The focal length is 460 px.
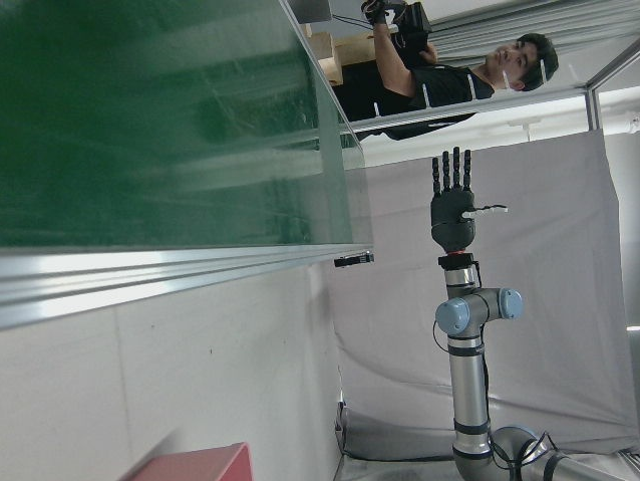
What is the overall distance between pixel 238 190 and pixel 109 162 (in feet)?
0.420

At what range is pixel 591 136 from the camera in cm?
147.9

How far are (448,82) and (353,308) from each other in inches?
35.92

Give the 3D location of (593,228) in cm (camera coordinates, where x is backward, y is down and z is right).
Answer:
(-146.7, -3.8, 87.0)

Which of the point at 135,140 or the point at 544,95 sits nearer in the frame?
the point at 135,140

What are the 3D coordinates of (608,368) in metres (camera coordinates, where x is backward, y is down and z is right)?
(-1.441, 0.399, 0.904)

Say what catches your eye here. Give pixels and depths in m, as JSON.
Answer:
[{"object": "person", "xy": [441, 75], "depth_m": 1.748}]

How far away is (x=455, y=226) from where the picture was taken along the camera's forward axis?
3.868 feet

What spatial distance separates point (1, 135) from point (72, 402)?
36.1 centimetres

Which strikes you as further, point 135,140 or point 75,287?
point 135,140

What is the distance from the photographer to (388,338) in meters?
1.579

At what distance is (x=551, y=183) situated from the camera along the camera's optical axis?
1497 mm

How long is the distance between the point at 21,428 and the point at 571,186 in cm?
156.8

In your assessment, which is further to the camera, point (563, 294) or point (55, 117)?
point (563, 294)

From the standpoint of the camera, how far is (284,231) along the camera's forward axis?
38.8cm

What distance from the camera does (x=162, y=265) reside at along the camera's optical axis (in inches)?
7.42

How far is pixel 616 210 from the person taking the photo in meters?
1.458

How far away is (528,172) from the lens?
1.516 metres
